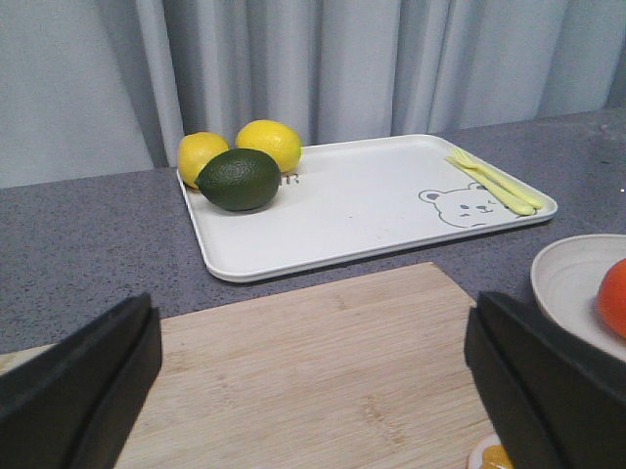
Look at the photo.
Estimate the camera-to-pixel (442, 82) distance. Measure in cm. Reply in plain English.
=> 73.9cm.
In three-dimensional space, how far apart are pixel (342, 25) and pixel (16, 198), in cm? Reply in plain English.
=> Estimated: 44.9cm.
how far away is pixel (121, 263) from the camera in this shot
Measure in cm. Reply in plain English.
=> That's 42.6cm.
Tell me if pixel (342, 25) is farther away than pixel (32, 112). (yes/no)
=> Yes
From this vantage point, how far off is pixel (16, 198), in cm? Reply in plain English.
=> Approximately 53.3cm.
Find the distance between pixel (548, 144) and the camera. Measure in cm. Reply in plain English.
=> Around 72.3cm.
